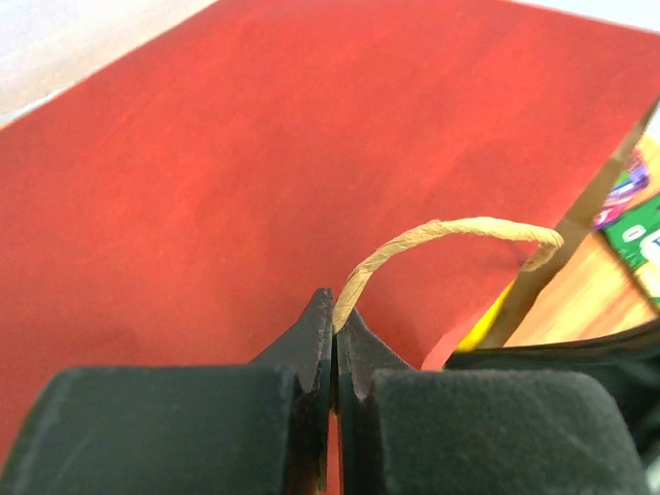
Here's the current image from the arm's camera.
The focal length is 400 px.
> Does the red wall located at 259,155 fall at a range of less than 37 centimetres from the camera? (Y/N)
Y
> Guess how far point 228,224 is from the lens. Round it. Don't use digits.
twenty centimetres
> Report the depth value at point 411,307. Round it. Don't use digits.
sixteen centimetres
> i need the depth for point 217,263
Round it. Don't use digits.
nineteen centimetres
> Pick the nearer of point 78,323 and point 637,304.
point 78,323
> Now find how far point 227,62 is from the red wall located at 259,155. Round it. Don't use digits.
eight centimetres
